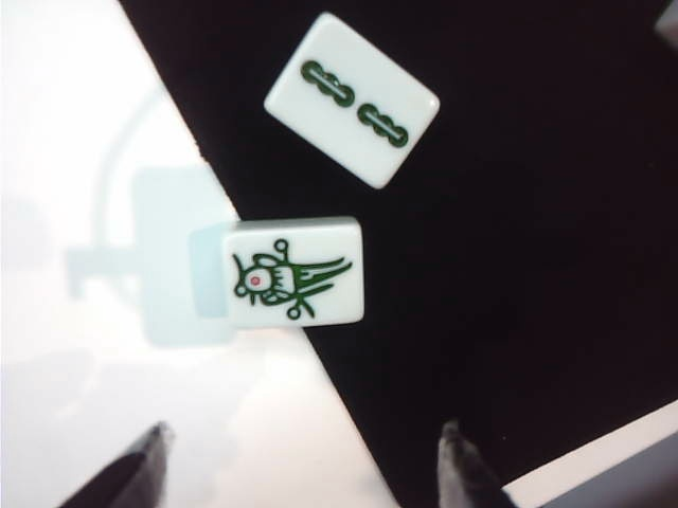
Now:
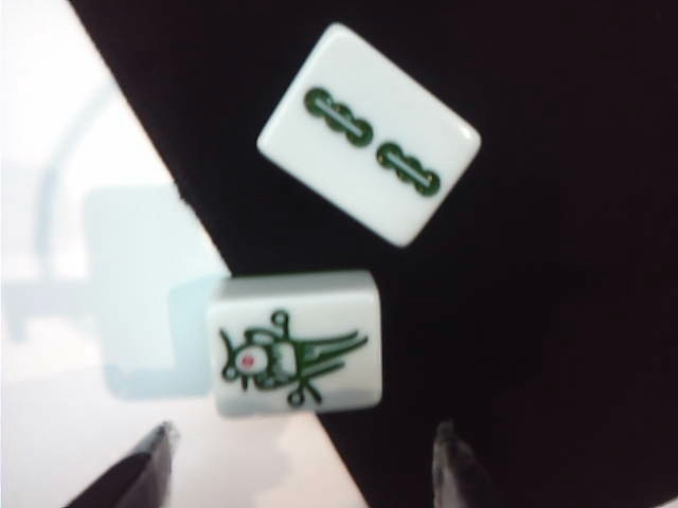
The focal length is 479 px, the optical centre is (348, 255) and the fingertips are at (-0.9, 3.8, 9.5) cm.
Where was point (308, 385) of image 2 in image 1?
[304, 302]
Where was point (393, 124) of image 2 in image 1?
[370, 89]
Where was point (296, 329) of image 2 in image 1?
[294, 254]
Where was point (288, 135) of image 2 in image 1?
[288, 97]
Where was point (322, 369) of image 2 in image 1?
[315, 289]
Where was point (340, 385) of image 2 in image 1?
[330, 303]
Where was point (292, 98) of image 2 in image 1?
[292, 68]
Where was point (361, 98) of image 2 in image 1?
[345, 69]
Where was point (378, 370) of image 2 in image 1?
[361, 290]
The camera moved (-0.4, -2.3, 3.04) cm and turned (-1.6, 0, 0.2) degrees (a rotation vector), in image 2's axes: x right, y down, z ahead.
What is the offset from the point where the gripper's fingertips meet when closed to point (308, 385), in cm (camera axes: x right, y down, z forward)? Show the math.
Same point in image 1: (304, 302)
Lens distortion: small
Corrected for the turn = (304, 302) rotated by (1.6, 0, -0.2) degrees = (304, 289)
Shift in y = 289 − 385 = -96 px
Pixels from centre = 289 − 255 = 34 px
Depth = (focal length × move down − pixels from centre × move ahead) ÷ shift = (479 × (-2.3) − 34 × 3.04) ÷ (-96) = (-1101.7 − 103.36) ÷ (-96) = -1205.06 ÷ (-96) = 12.6 cm
Right of the camera = (x − centre x) × depth ÷ focal length = (308 − 348) × 12.6 ÷ 479 = -1.1 cm
Down from the camera = (y − centre y) × depth ÷ focal length = (385 − 255) × 12.6 ÷ 479 = 3.4 cm
Offset = (right, down, depth) − fingertips = (-1.1, 3.4, 12.6) − (-0.9, 3.8, 9.5) = (-0.2, -0.4, 3.1) cm
Between the fingers? no
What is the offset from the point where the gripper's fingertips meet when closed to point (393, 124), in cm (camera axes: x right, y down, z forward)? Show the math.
Same point in image 1: (370, 89)
Lens distortion: small
Corrected for the turn = (370, 89) rotated by (1.6, 0, -0.2) degrees = (370, 74)
Shift in y = 74 − 124 = -50 px
Pixels from centre = 74 − 255 = -181 px
Depth = (focal length × move down − pixels from centre × move ahead) ÷ shift = (479 × (-2.3) − (-181) × 3.04) ÷ (-50) = (-1101.7 − (-550.24)) ÷ (-50) = -551.46 ÷ (-50) = 11.0 cm
Right of the camera = (x − centre x) × depth ÷ focal length = (393 − 348) × 11.0 ÷ 479 = 1.0 cm
Down from the camera = (y − centre y) × depth ÷ focal length = (124 − 255) × 11.0 ÷ 479 = -3.0 cm
Offset = (right, down, depth) − fingertips = (1.0, -3.0, 11.0) − (-0.9, 3.8, 9.5) = (1.9, -6.8, 1.5) cm
Between the fingers? no
